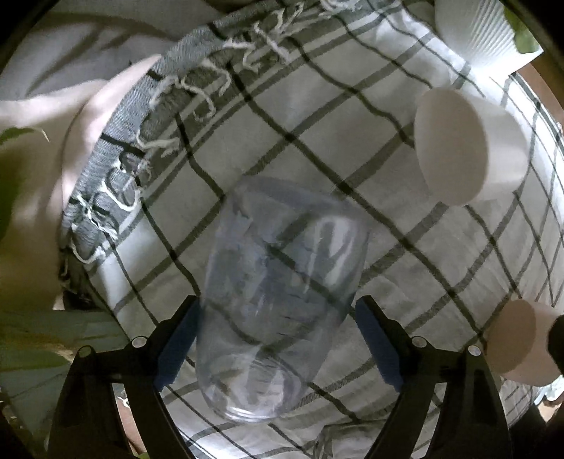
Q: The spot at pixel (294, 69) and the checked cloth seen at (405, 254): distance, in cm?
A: 16.1cm
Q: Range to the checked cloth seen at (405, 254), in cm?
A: 12.2cm
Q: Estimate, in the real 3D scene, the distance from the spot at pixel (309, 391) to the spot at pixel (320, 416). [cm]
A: 3.1cm
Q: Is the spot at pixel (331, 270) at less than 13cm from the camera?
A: yes
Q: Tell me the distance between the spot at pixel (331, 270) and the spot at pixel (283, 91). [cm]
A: 13.4cm
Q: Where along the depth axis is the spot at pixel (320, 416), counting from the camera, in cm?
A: 12.9cm
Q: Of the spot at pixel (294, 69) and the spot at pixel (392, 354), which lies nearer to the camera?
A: the spot at pixel (392, 354)
